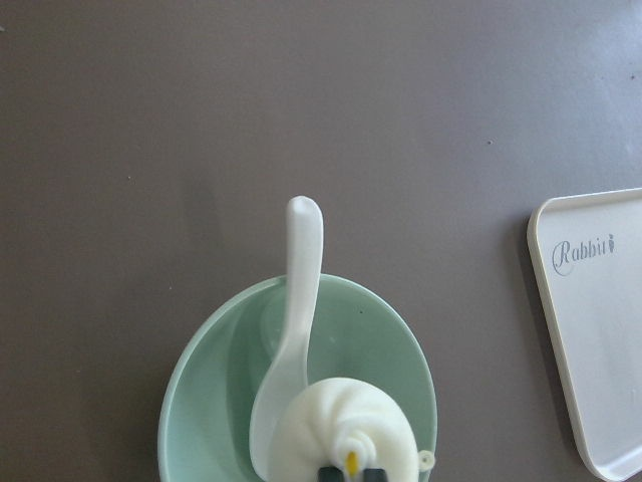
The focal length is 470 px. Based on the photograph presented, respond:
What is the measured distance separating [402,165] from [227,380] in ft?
0.620

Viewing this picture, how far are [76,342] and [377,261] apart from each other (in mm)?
178

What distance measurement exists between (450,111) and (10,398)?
1.086ft

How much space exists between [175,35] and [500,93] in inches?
10.32

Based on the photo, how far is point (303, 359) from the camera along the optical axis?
0.230 m

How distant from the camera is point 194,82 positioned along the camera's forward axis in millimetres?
273

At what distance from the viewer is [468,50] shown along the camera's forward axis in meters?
0.382

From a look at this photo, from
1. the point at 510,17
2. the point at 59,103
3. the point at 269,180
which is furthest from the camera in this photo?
the point at 510,17

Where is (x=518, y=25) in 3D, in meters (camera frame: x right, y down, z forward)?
(0.176, -0.195, 0.417)

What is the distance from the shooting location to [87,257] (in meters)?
0.232

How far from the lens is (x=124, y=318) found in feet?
0.767

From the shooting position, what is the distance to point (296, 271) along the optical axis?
0.748 ft

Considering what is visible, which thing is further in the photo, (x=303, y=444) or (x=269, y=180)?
(x=269, y=180)

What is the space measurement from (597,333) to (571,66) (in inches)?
9.80

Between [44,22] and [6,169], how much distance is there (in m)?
0.082

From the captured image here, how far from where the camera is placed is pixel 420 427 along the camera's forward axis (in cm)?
24.9

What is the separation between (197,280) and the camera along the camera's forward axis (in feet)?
0.829

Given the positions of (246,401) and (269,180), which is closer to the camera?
(246,401)

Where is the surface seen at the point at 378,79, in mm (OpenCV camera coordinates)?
(41, -117, 334)

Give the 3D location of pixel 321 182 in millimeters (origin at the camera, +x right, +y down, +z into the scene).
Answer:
(0, -39, 298)

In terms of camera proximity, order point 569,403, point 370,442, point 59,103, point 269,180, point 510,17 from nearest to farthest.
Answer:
point 370,442, point 59,103, point 269,180, point 569,403, point 510,17

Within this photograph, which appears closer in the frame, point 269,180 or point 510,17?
point 269,180

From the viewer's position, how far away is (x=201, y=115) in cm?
27.1
